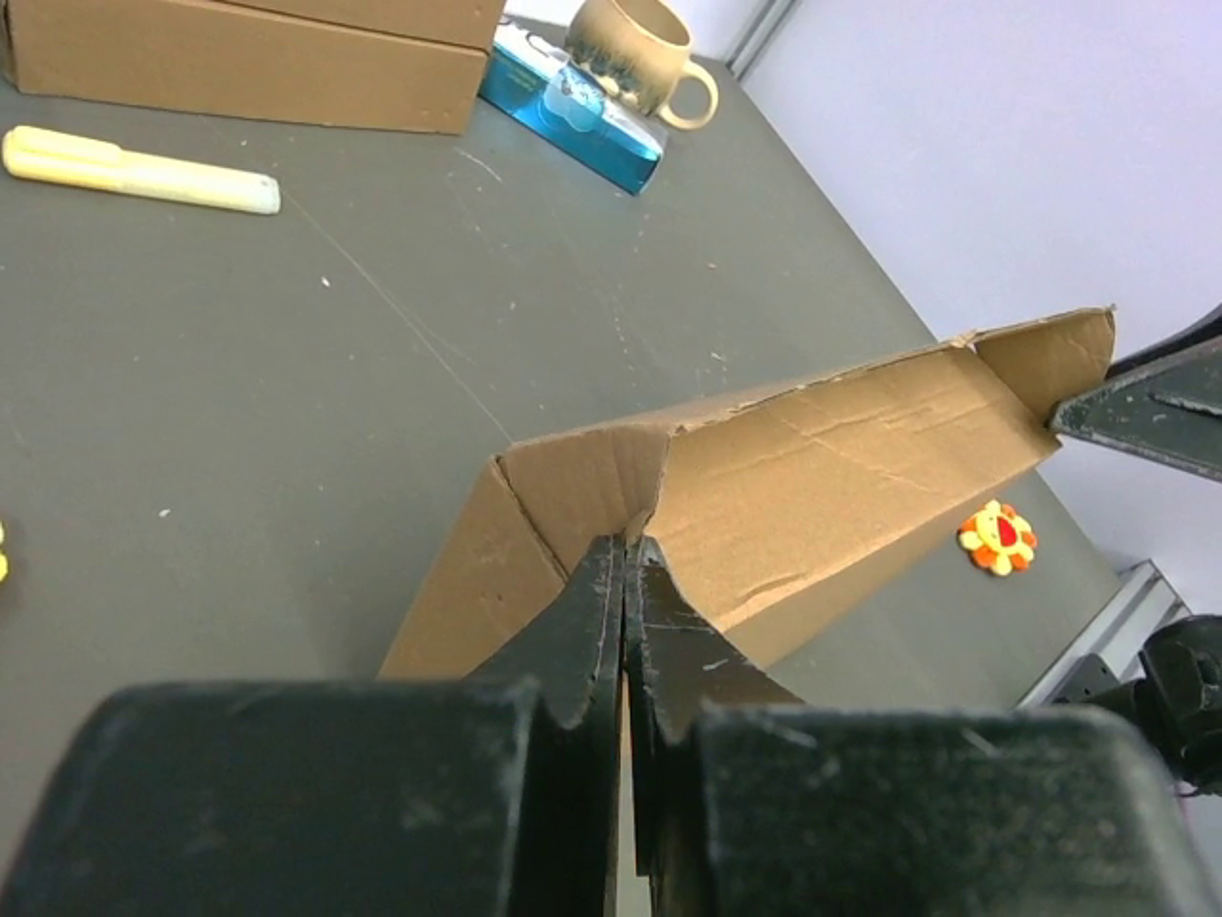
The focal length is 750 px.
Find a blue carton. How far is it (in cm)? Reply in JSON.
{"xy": [531, 81], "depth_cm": 57.1}
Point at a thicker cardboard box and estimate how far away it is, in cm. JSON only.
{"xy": [787, 497], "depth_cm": 21.0}
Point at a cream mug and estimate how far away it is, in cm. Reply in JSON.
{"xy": [631, 42], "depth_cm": 58.4}
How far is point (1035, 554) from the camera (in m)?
0.626
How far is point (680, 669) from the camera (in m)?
0.083
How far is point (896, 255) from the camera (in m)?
0.825
